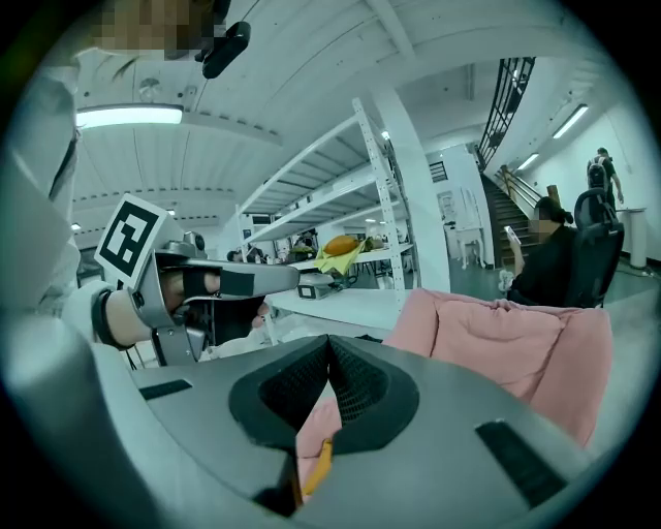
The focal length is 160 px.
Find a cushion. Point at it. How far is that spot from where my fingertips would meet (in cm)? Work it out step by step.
Where the fingertips would meet: at (322, 333), depth ≈ 10.7 cm
Cushion: at (341, 245), depth ≈ 93.1 cm
Ahead = object depth − fingertip depth = 93.1 − 10.7 = 82.4 cm
Right of the fingertips ≈ 6.1 cm
Down from the fingertips ≈ -14.0 cm
Total distance = √(ahead² + right² + down²) = √(82.4² + 6.1² + (-14.0)²) = 83.8 cm
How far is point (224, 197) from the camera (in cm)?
285.9
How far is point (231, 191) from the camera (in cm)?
296.9
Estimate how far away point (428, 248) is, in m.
1.020
